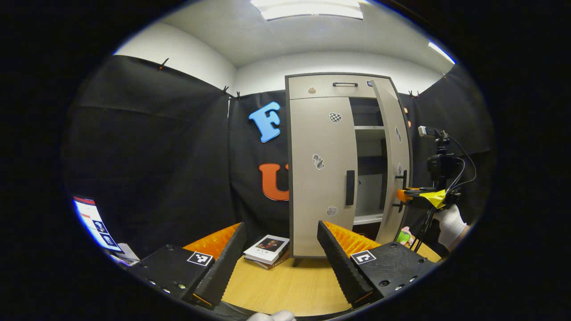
Query: dist the cabinet at (339,165) to the surface at (165,147)? A rough figure will do.
Result: 88 cm
Query: Please report the distance between the lens and the cabinet at (339,165). A rough figure will do.
Result: 51 cm
Query: how far between the surface at (268,166) and the surface at (281,231)
A rough figure will do.
Result: 64 cm
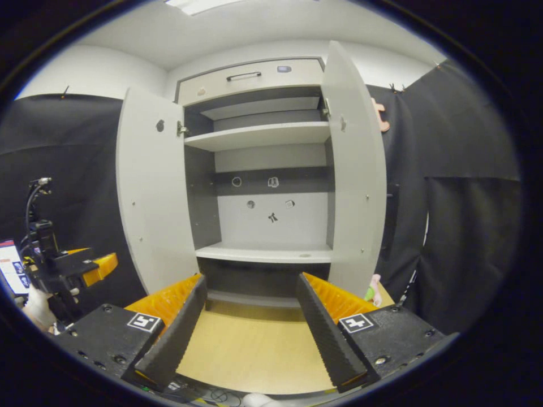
Query: dist the surface at (358,101) to the shoe cabinet at (260,186)? A rough figure will do.
Result: 69 cm
Query: Please report the distance between the lens and the shoe cabinet at (260,186). A rough figure will do.
Result: 88 cm
Query: how far between the surface at (295,318) and the surface at (363,323)
A rough figure will do.
Result: 79 cm
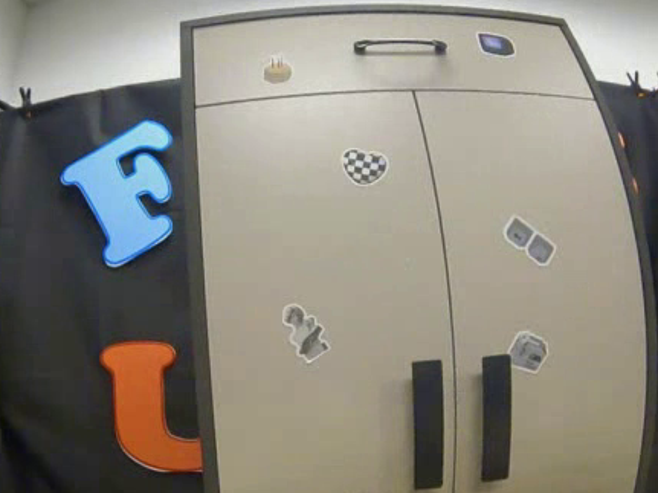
Query: dist the shoe cabinet at (405,348) to the surface at (167,244)? A rough figure will do.
Result: 71 cm
Query: Please report the distance between the lens and the shoe cabinet at (405,348). A rough figure will do.
Result: 49 cm
Query: how far between the surface at (408,132) and the surface at (341,280)
A rough figure will do.
Result: 21 cm
